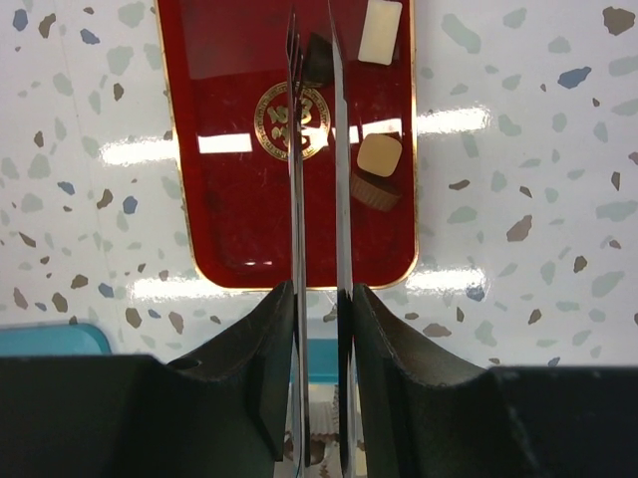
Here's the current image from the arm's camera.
**Would you say the red tray at pixel (224,52) is left or right of the gripper? Tell me briefly.**
Easy: left.

**how far till the fingertips are even with the red tray at pixel (224,52)
Tell me briefly.**
19.9 cm.

